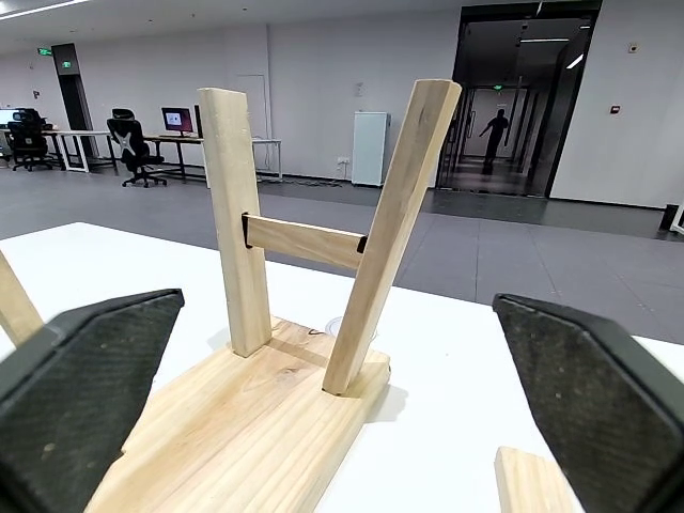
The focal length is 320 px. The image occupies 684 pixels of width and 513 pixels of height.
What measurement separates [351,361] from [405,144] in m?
0.15

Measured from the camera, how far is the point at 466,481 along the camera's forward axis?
0.694 ft

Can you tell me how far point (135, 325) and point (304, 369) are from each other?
0.711 ft

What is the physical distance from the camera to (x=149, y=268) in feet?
1.65

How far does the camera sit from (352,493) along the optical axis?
20.1 cm

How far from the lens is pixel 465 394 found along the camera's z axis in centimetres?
28.4

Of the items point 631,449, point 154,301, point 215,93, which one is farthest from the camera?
point 215,93

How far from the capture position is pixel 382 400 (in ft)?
0.90

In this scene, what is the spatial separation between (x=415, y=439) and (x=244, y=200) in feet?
0.74

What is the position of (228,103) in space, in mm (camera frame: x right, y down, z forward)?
(-84, -130, 243)

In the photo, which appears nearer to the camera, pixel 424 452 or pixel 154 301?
pixel 154 301

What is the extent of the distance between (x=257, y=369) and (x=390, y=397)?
0.12 meters

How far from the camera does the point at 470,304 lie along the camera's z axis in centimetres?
43.8

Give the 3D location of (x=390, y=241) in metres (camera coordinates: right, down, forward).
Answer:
(0.031, -0.022, 0.199)

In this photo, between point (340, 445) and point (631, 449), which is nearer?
point (631, 449)

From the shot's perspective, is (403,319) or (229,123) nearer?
(229,123)

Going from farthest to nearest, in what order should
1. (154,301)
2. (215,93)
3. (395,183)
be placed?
(215,93) > (395,183) > (154,301)

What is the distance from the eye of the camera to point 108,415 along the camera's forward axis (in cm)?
6.4

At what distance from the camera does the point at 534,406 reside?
7.7 cm

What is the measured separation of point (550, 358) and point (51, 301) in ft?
1.69

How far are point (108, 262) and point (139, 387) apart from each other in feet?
1.80

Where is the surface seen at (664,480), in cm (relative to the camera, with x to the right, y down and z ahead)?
(4.7, 3.0, 4.6)

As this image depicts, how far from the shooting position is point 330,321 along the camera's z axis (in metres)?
0.39
